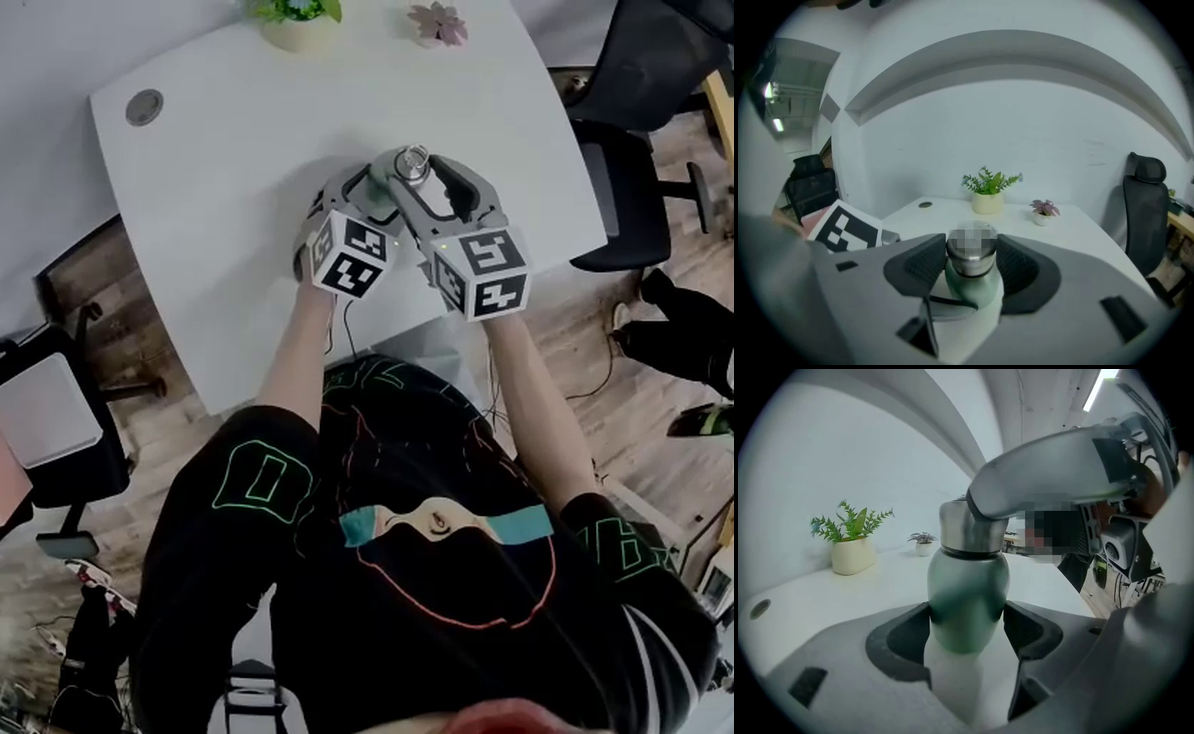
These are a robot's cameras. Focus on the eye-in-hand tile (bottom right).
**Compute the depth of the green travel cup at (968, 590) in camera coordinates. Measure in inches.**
2.4 inches

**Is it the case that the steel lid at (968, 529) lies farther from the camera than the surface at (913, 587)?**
no

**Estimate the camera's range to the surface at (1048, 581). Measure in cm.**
23.5 centimeters

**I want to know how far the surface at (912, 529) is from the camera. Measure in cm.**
48.4 centimeters

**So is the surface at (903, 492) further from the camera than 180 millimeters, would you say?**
yes

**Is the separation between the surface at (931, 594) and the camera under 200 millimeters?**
yes

